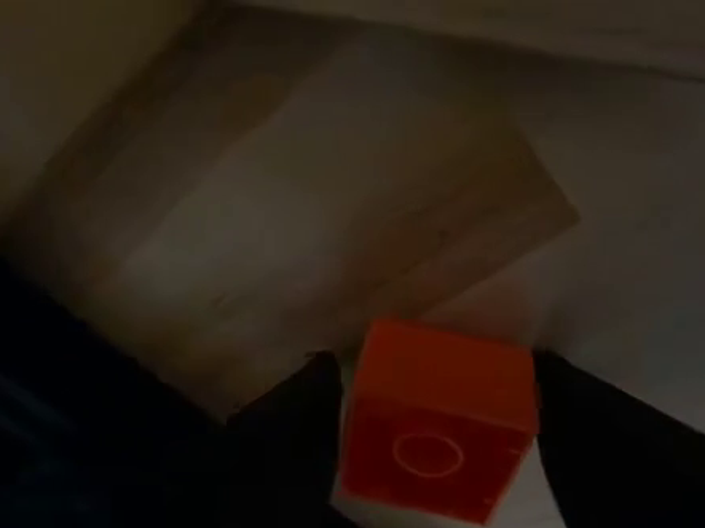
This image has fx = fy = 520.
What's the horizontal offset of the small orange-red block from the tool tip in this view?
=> Left 0.003m
